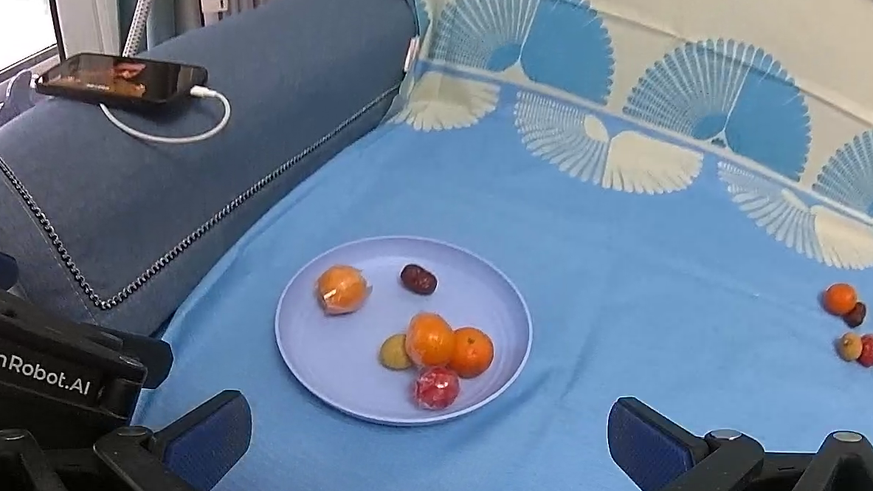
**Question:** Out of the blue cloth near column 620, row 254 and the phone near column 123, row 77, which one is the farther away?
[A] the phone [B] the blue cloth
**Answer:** [B] the blue cloth

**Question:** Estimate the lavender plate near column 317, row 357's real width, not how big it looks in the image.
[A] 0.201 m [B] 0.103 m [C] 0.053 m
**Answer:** [A] 0.201 m

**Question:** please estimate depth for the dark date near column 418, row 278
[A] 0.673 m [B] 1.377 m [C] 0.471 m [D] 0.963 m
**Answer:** [C] 0.471 m

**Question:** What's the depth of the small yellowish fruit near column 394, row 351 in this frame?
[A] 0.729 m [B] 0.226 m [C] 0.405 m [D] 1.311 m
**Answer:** [C] 0.405 m

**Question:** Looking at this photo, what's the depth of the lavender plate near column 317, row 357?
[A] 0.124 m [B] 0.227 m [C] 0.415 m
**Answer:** [C] 0.415 m

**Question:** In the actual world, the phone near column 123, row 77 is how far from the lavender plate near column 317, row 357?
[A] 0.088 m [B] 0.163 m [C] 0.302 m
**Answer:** [C] 0.302 m

